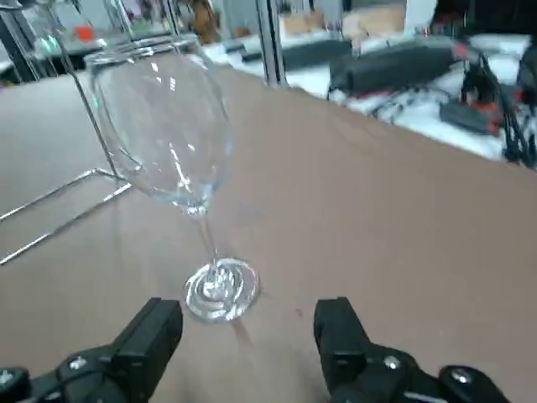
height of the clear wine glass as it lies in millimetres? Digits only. 196
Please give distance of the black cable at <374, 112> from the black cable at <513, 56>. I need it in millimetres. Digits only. 470
